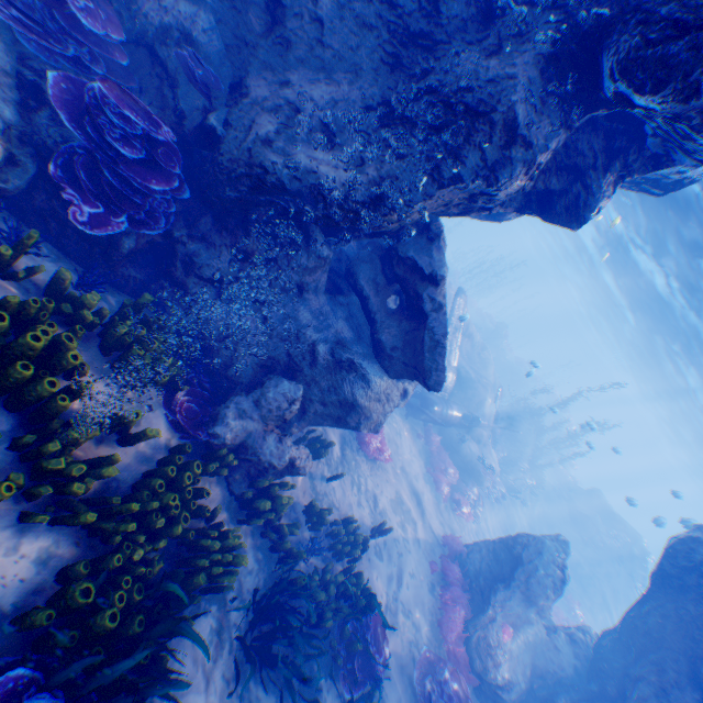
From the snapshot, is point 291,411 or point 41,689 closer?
point 41,689

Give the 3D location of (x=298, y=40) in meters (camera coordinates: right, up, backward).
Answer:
(-0.86, 5.04, -5.69)

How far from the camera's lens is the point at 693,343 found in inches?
812

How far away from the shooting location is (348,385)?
7152mm

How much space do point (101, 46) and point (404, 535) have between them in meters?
12.9

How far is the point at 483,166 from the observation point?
16.7 ft

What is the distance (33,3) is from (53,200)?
275cm

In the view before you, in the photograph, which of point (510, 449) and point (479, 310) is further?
point (479, 310)

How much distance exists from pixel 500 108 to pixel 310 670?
9.66 meters

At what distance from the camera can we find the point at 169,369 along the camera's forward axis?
5.36 meters

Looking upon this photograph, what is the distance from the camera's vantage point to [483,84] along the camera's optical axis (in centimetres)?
465

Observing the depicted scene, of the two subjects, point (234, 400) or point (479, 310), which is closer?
point (234, 400)

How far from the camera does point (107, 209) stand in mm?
4922

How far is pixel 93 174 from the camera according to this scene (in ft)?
16.4

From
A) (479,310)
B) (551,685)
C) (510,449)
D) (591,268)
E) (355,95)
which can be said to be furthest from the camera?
(479,310)

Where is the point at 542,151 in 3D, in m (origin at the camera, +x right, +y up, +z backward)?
(2.83, 2.97, -5.21)

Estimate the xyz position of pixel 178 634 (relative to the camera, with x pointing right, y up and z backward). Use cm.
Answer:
(-213, -348, -433)

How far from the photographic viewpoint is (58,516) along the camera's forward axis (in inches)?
143

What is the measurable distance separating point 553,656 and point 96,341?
1432 cm

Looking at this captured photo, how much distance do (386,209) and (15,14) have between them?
222 inches

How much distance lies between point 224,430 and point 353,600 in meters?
4.81

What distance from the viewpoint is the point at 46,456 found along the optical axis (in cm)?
371

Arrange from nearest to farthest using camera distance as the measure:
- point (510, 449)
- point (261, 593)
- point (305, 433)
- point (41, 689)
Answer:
point (41, 689) < point (261, 593) < point (305, 433) < point (510, 449)
